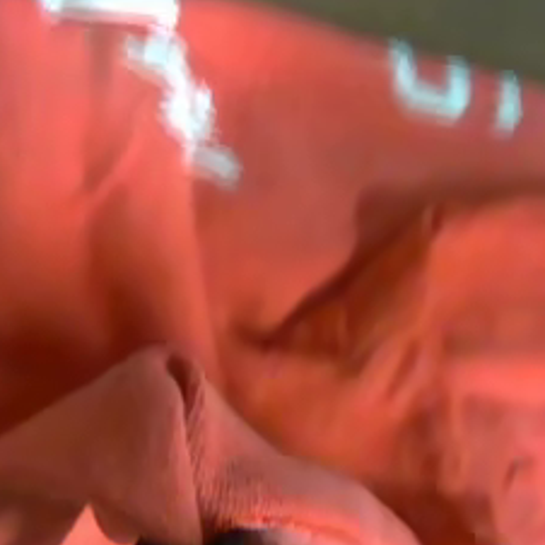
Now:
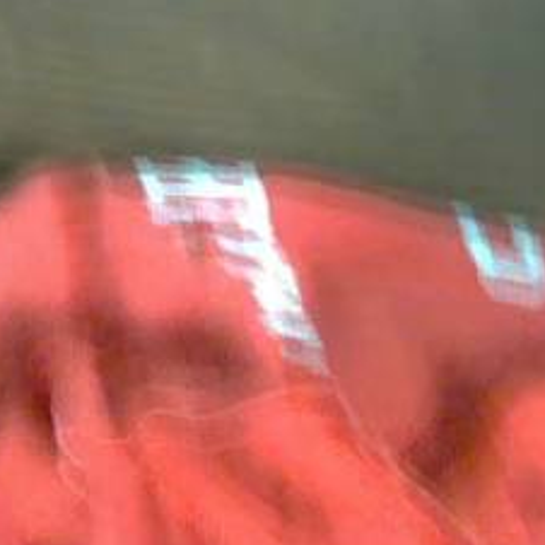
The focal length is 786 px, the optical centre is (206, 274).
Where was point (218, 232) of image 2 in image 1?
[124, 50]
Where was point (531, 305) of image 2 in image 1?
[454, 134]
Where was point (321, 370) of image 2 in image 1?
[235, 196]
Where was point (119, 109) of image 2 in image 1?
out of view
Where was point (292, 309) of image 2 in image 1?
[203, 132]
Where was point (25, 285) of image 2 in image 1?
out of view
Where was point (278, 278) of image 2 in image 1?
[187, 98]
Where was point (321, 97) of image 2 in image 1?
out of view
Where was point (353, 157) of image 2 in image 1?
out of view
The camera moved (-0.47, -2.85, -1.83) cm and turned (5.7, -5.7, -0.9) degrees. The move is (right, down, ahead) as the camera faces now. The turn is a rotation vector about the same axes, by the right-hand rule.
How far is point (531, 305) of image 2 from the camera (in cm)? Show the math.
Same point in image 1: (454, 134)
Lens distortion: small
Without the rotation = (454, 134) rotated by (-5.7, 5.7, 0.9) degrees = (541, 214)
Disparity in y = 214 - 305 = -91 px
Pixels from centre = 214 - 274 = -60 px
Depth = (focal length * move down - pixels from centre * move ahead) / disparity = (786 * (-2.85) - (-60) * (-1.83)) / (-91) = (-2240.1 - 109.8) / (-91) = -2349.9 / (-91) = 25.8 cm
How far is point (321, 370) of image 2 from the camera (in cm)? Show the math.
Same point in image 1: (235, 196)
Lens distortion: small
Without the rotation = (235, 196) rotated by (-5.7, 5.7, 0.9) degrees = (314, 275)
Disparity in y = 275 - 370 = -95 px
Pixels from centre = 275 - 274 = 1 px
Depth = (focal length * move down - pixels from centre * move ahead) / disparity = (786 * (-2.85) - 1 * (-1.83)) / (-95) = (-2240.1 - (-1.83)) / (-95) = -2238.27 / (-95) = 23.6 cm
